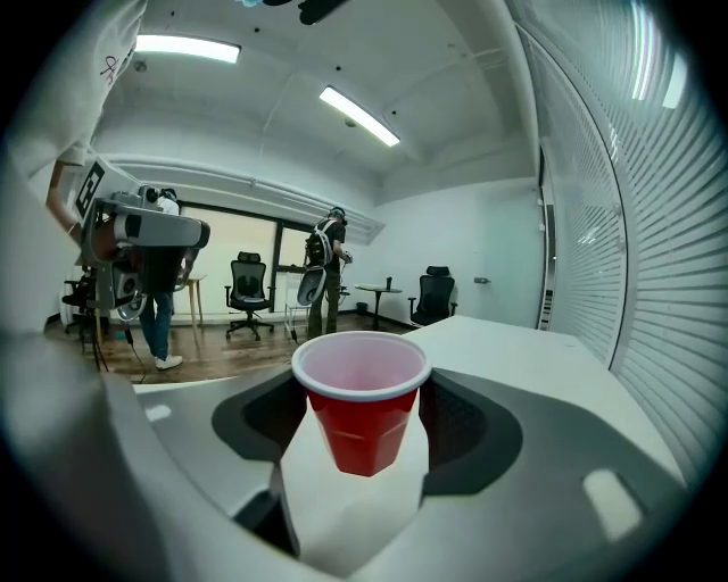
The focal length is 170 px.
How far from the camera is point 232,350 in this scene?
1.550 m

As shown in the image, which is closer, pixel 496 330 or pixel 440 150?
pixel 496 330

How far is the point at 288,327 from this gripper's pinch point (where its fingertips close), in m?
2.685

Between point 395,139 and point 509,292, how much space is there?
2.657 m

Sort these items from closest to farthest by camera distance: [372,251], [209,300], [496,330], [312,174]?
[496,330], [209,300], [312,174], [372,251]

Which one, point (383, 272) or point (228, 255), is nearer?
point (228, 255)

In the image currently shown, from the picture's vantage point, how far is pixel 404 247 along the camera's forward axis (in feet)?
10.709

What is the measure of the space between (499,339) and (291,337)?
7.719ft

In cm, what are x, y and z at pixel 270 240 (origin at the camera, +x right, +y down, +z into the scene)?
(-182.8, -88.2, 290.0)

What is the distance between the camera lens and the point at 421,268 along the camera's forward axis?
9.779ft

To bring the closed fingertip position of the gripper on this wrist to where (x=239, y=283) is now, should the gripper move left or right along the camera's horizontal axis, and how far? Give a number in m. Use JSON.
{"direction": "left", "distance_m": 1.925}

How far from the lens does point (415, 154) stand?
8.906 feet

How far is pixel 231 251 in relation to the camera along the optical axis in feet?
8.062

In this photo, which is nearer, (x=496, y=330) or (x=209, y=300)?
(x=496, y=330)

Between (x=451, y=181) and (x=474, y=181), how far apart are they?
0.433 m

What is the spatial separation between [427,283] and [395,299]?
0.876 m

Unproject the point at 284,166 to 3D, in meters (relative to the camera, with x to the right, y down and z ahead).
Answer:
(-1.448, -2.100, 2.462)

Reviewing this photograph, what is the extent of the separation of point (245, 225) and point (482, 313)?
408.2 cm

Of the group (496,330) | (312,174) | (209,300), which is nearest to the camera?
(496,330)

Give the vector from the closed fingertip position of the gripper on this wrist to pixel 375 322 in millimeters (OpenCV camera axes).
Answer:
(131, 543, 2857)

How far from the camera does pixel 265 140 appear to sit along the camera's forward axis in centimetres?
212.3

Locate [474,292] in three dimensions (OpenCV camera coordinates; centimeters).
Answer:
(156.4, 7.1, 232.6)

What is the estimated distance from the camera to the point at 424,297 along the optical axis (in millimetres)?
2633

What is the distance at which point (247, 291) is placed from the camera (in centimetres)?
230.5

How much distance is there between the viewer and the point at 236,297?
6.920ft

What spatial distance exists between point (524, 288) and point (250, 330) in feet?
12.639

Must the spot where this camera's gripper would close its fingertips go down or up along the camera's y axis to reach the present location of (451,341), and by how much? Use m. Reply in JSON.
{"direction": "down", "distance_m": 0.119}
